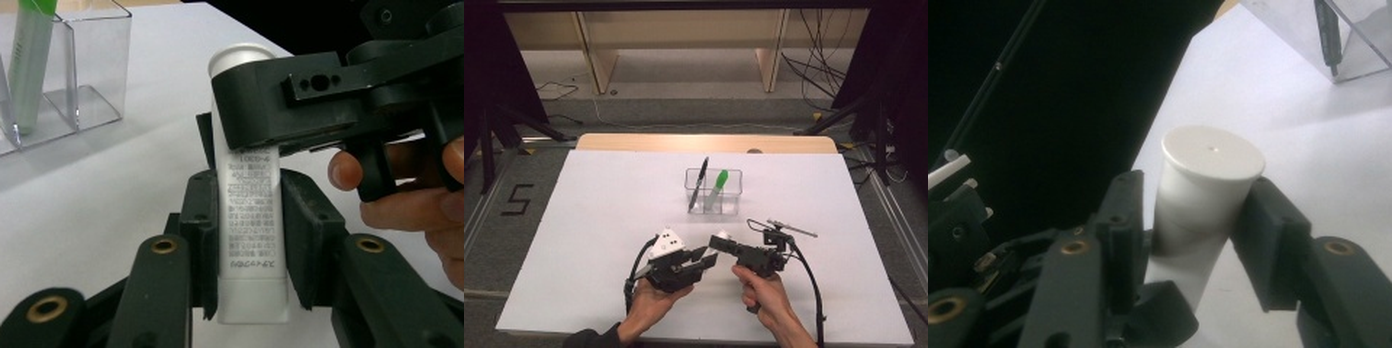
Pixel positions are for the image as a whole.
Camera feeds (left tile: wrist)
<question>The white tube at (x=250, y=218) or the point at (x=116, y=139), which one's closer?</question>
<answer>the white tube at (x=250, y=218)</answer>
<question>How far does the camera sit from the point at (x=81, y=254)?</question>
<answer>17.4 centimeters</answer>
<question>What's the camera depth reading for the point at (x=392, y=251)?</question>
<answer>6.7 centimeters</answer>
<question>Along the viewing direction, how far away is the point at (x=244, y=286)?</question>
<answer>8.5 centimeters</answer>
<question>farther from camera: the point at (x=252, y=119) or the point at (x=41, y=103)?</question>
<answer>the point at (x=41, y=103)</answer>
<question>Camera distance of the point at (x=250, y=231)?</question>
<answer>8.8 centimeters</answer>
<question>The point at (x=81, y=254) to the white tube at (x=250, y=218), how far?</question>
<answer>12.8 centimeters</answer>
